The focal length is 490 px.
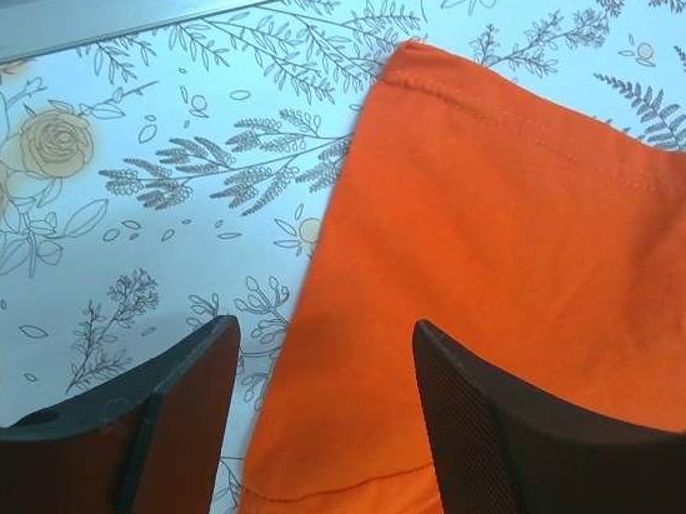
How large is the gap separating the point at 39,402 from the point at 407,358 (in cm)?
14.7

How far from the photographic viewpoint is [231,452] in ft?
0.64

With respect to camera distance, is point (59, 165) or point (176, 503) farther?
point (59, 165)

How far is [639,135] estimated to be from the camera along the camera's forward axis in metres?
0.23

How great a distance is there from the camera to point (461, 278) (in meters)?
0.21

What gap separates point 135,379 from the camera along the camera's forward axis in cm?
9.2

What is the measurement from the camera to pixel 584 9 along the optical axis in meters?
0.22

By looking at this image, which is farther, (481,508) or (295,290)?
(295,290)

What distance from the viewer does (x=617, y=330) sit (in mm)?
220

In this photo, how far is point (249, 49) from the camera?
7.75 inches

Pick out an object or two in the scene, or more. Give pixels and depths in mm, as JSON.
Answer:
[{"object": "metal rail", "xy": [124, 3], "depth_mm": 199}]

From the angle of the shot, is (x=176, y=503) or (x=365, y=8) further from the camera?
(x=365, y=8)

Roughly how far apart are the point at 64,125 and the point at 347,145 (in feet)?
0.36

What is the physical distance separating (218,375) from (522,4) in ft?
0.66

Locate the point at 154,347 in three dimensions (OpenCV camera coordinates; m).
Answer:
(-0.074, 0.036, 0.190)

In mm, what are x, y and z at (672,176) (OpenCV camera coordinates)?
(149, -36, 224)

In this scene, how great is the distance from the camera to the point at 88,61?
186 millimetres

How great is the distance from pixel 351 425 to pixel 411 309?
0.05m
